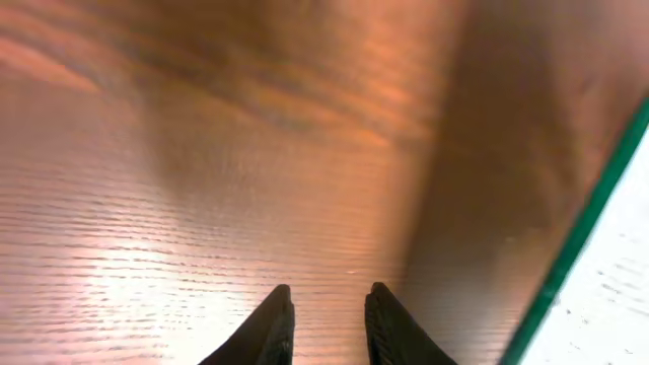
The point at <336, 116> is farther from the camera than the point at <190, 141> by 28 mm.
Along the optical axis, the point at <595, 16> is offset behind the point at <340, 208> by 63 mm.
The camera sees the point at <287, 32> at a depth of 177 mm.
